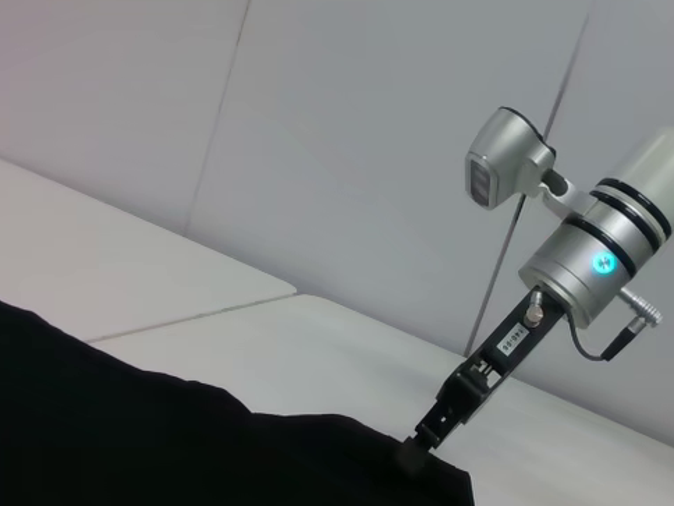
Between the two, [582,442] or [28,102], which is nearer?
[582,442]

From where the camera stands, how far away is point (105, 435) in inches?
18.61

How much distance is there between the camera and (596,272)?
1.631 ft

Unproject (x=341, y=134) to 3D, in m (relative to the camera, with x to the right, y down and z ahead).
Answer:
(0.005, -0.124, 0.886)

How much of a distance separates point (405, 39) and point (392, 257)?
220mm

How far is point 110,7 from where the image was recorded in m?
0.973

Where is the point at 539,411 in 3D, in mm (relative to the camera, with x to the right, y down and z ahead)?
(181, 142, 758)

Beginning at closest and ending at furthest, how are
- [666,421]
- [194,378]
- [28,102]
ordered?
1. [194,378]
2. [666,421]
3. [28,102]

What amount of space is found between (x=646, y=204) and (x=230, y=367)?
32.1 cm

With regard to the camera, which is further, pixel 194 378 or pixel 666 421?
pixel 666 421

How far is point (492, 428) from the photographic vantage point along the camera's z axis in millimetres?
684

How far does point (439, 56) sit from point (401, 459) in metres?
0.456

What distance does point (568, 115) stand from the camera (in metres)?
0.796

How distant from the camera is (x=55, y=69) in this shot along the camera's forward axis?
101.1 cm

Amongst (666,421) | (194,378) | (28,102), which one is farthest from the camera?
(28,102)

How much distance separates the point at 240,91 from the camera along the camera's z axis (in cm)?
92.5

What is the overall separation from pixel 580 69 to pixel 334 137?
0.834 ft

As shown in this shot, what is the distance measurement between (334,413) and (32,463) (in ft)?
0.791

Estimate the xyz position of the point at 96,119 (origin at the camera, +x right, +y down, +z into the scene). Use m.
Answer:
(-0.279, -0.156, 0.998)

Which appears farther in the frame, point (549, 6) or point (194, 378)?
point (549, 6)

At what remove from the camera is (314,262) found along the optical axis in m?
0.913

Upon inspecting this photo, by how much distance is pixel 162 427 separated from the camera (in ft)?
1.642

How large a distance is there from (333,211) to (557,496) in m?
0.406
